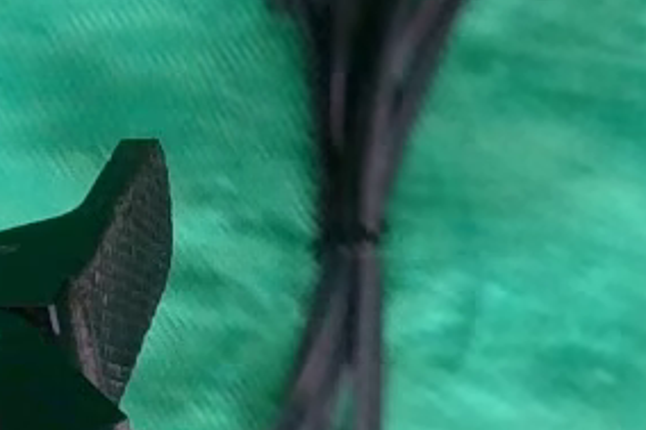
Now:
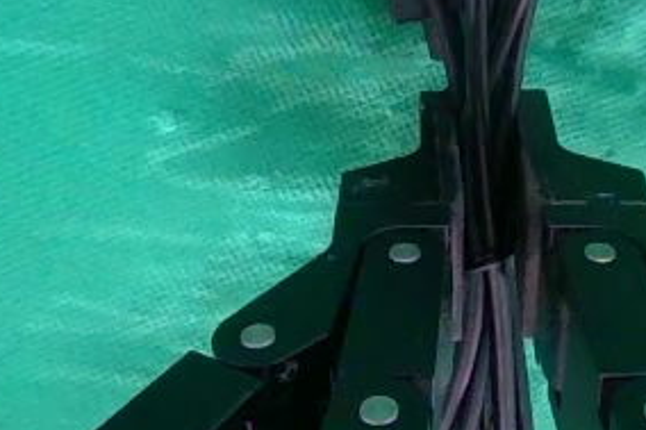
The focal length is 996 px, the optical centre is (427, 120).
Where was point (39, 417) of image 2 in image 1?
out of view
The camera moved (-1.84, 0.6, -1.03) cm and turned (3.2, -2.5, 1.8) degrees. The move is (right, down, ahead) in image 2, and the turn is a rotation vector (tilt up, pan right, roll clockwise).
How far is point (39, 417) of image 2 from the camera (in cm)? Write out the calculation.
In image 1: out of view, so can't triangulate
Estimated depth: about 17.6 cm
